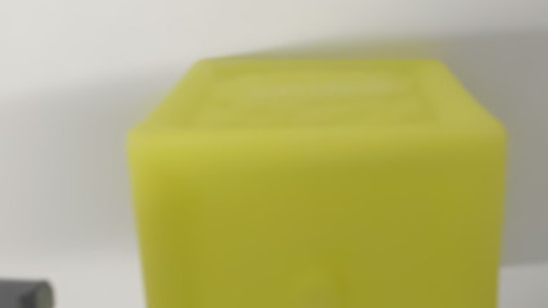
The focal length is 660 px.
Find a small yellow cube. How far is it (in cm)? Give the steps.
Pixel: (318, 198)
Opposite edges: (142, 249), (498, 249)
Span in the image = 498 - 142 = 356 px
Real span ≈ 5.0 cm
Depth = focal length * real span / span in the image = 660 * 5.0 / 356 = 9.3 cm
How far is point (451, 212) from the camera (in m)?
0.090
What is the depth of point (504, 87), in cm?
14.0
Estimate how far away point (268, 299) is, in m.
0.094
